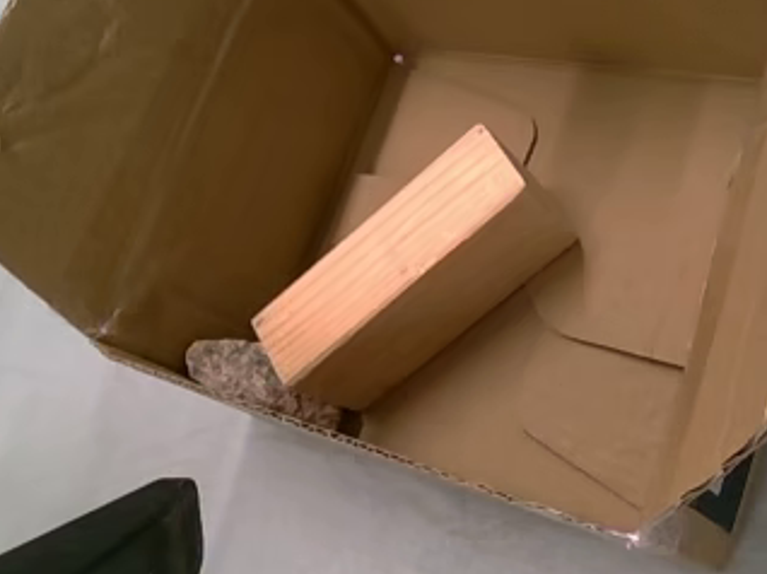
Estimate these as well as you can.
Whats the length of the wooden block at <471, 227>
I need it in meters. That's around 0.121 m.
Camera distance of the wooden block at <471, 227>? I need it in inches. 13.6 in from the camera.
